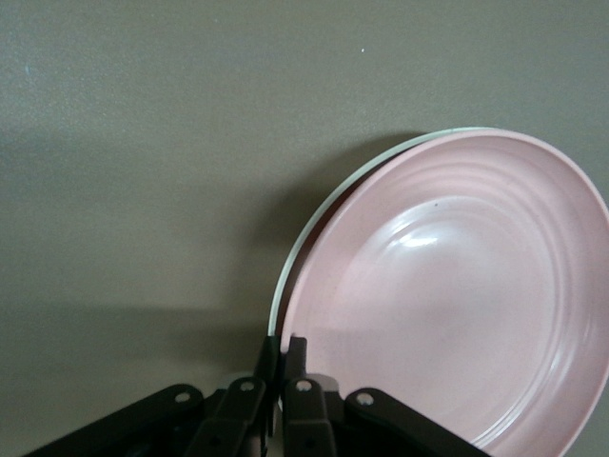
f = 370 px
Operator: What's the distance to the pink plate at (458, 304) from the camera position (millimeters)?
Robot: Roughly 181mm from the viewpoint.
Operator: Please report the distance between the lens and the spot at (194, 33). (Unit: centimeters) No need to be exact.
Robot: It's roughly 15cm from the lens.
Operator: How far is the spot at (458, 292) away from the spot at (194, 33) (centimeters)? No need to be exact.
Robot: The distance is about 17cm.
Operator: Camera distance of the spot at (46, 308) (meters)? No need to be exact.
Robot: The spot at (46, 308) sits about 0.16m away.
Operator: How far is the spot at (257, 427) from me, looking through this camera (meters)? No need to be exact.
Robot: Roughly 0.11m.
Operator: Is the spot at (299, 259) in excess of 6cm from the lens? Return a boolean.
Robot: True
